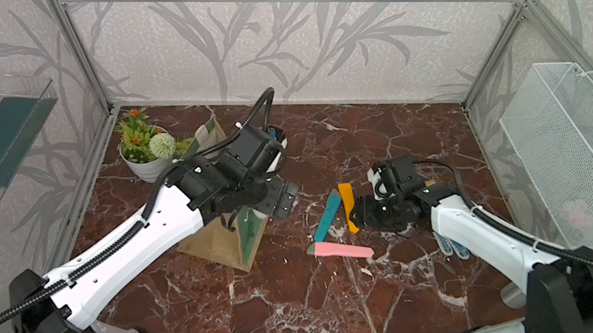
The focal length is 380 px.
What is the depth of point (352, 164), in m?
1.091
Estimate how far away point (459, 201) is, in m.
0.608
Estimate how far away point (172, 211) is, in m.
0.470
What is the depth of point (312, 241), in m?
0.930
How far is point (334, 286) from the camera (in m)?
0.865
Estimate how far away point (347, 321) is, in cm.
81.9
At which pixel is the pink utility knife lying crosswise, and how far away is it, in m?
(316, 248), 0.912 m
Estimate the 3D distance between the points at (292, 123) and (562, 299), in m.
0.835
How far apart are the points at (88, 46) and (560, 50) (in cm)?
120.1
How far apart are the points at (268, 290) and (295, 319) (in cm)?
8.5
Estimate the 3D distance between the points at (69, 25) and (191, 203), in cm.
79.1
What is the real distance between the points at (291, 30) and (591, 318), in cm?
86.7
